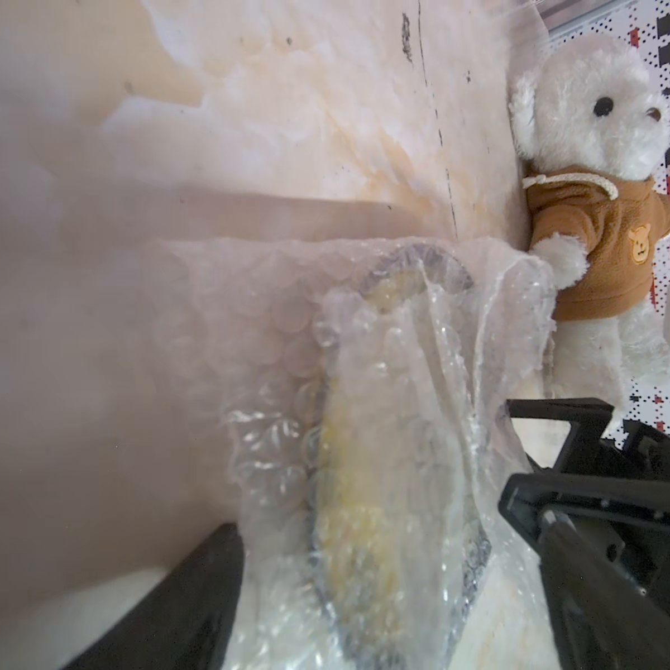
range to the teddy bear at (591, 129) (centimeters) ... 29.9
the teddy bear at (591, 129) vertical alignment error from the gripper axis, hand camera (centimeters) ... up: 8.8
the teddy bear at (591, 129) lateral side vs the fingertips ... right
